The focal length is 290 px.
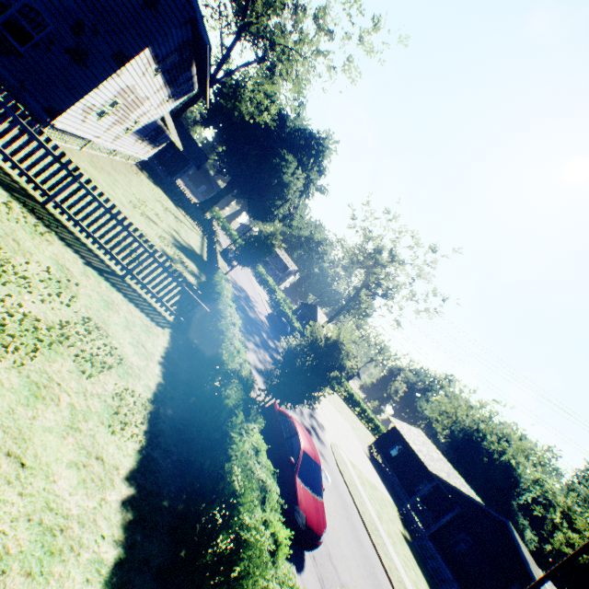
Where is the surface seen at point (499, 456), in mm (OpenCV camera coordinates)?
(37264, 29393, 53594)

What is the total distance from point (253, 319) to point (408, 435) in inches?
934

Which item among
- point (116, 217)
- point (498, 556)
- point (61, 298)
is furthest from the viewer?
point (498, 556)

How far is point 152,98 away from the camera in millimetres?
16750

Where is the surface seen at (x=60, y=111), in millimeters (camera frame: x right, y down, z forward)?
(-9351, -7294, 11758)

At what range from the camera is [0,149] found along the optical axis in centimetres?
866

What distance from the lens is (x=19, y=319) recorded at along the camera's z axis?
573 centimetres

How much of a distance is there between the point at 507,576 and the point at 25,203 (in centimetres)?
3744

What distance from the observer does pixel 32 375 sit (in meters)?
5.23

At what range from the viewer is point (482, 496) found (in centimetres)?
4888

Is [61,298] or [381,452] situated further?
[381,452]

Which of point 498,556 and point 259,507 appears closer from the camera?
point 259,507

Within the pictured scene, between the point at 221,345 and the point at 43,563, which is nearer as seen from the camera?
the point at 43,563

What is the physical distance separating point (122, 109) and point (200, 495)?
18.0 metres

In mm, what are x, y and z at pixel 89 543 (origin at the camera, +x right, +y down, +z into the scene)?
(-2966, 3606, 4266)

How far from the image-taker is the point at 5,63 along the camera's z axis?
10.9m

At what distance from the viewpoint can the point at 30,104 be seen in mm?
11500

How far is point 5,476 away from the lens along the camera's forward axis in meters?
3.94

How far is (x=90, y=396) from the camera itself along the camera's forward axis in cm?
600

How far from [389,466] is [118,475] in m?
35.7

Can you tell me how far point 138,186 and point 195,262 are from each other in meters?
7.79

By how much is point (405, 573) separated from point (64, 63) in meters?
28.3

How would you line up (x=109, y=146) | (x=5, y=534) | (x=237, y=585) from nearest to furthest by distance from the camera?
(x=5, y=534)
(x=237, y=585)
(x=109, y=146)
